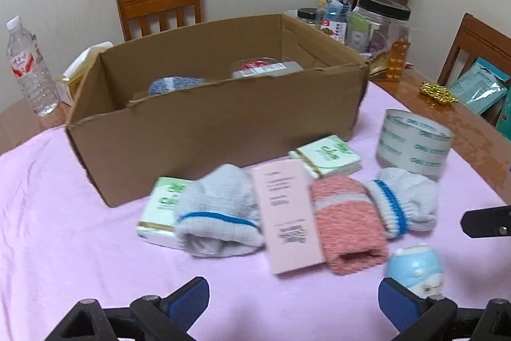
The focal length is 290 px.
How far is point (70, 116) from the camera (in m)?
0.175
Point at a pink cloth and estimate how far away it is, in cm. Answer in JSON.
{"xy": [59, 248], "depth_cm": 21.3}
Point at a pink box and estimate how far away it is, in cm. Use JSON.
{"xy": [281, 183], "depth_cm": 19.9}
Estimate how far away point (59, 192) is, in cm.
25.5
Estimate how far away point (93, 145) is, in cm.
19.0
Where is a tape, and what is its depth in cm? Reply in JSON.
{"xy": [414, 143], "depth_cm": 25.3}
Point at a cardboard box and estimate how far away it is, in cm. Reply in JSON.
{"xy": [126, 143], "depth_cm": 20.4}
